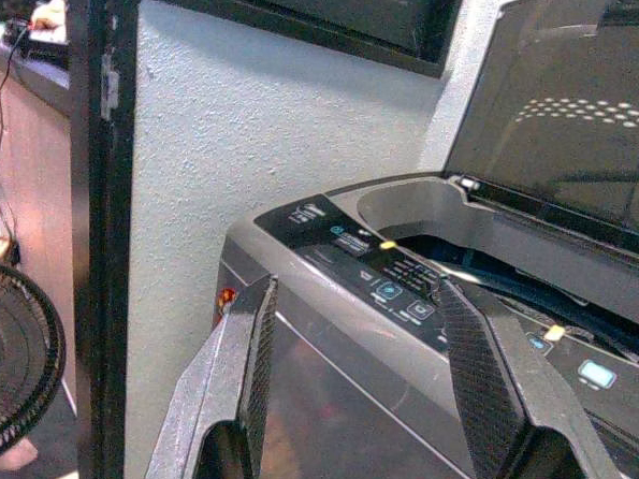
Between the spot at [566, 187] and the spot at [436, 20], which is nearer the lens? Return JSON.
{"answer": "spot at [566, 187]"}
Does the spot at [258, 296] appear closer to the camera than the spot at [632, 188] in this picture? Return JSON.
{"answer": true}
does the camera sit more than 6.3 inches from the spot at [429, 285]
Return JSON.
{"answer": true}
